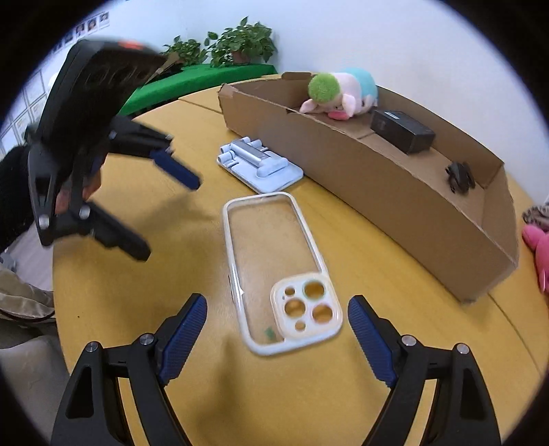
> Give the pixel coordinates of a green tuft.
<324, 87>
> Locate the black box with one point.
<401, 130>
> Does the photo show a phone case? Write 1 for yes and 0 for no.
1
> What depth would a depth sensor at the camera report for the phone stand, in mm?
222 mm
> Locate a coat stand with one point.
not visible
